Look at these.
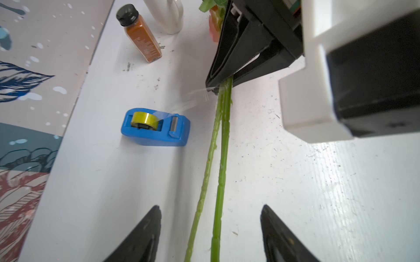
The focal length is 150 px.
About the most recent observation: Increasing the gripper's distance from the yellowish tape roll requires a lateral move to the right.
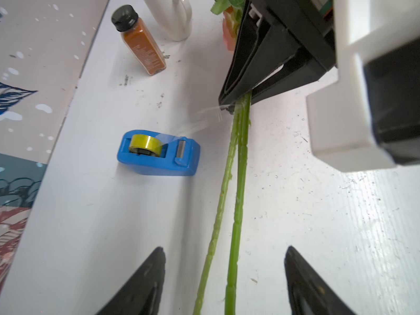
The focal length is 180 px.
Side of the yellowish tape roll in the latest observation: left.
